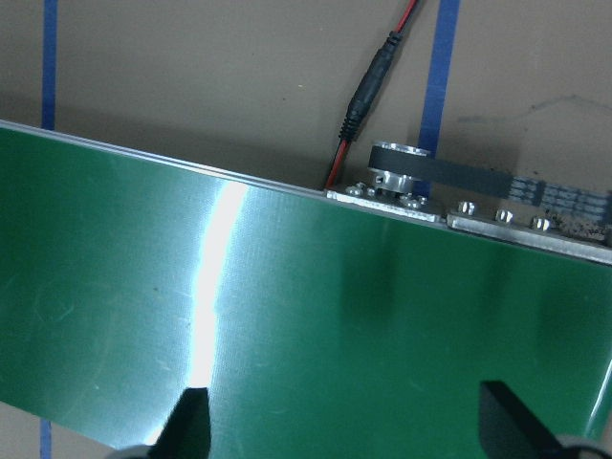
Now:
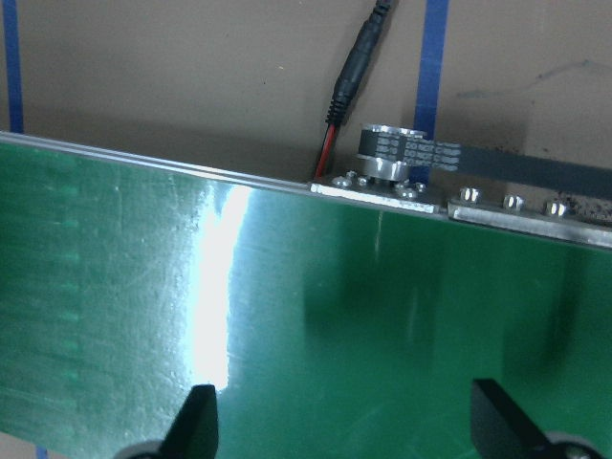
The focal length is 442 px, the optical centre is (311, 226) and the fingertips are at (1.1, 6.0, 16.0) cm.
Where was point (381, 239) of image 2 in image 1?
[386, 243]
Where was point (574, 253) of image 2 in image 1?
[555, 262]
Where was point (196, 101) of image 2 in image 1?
[219, 111]
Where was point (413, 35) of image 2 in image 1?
[421, 64]
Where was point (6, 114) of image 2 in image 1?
[38, 112]
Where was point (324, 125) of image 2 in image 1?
[337, 140]
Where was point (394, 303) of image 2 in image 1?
[394, 301]
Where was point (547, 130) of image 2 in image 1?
[537, 155]
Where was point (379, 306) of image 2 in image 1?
[380, 303]
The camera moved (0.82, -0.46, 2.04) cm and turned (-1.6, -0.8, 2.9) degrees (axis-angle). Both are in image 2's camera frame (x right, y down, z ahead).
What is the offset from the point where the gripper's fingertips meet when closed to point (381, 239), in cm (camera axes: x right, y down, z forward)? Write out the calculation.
Match in image 1: (386, 243)
Lens distortion: small
With the camera's turn undone = (386, 243) rotated by (1.6, 0.8, -2.9) degrees = (393, 227)
Parallax in x = 393 - 381 = 12 px
Pixels from centre = 393 - 311 = 82 px
Depth = (focal length · move right - pixels from centre · move ahead) / parallax = (442 · 0.82 - 82 · 2.04) / 12 = (362.44 - 167.28) / 12 = 195.16 / 12 = 16.3 cm
Right of the camera = (x - centre x) · depth / focal length = (381 - 311) · 16.3 / 442 = 2.6 cm
Down from the camera = (y - centre y) · depth / focal length = (239 - 226) · 16.3 / 442 = 0.5 cm
From the fingertips = (right, down, depth) - fingertips = (2.6, 0.5, 16.3) - (1.1, 6.0, 16.0) = (1.5, -5.5, 0.3) cm
Between the fingers? no
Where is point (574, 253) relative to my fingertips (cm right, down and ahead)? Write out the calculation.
Match in image 1: (555, 262)
Lens distortion: small
With the camera's turn undone = (555, 262) rotated by (1.6, 0.8, -2.9) degrees = (564, 237)
Parallax in y = 237 - 253 = -16 px
Pixels from centre = 237 - 226 = 11 px
Depth = (focal length · move down - pixels from centre · move ahead) / parallax = (442 · (-0.46) - 11 · 2.04) / (-16) = (-203.32 - 22.44) / (-16) = -225.76 / (-16) = 14.1 cm
Right of the camera = (x - centre x) · depth / focal length = (574 - 311) · 14.1 / 442 = 8.4 cm
Down from the camera = (y - centre y) · depth / focal length = (253 - 226) · 14.1 / 442 = 0.9 cm
From the fingertips = (right, down, depth) - fingertips = (8.4, 0.9, 14.1) - (1.1, 6.0, 16.0) = (7.3, -5.1, -1.9) cm
Between the fingers? no
